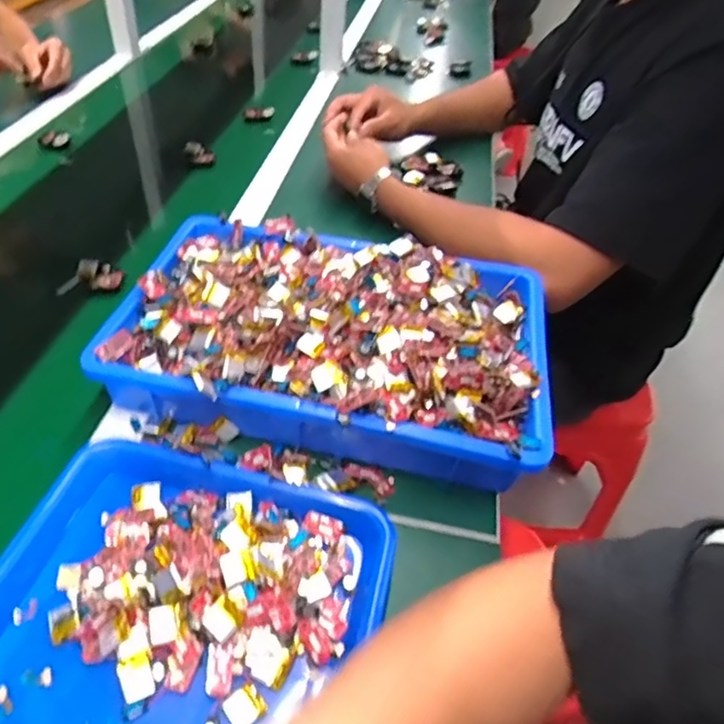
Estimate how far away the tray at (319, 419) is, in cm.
52.3
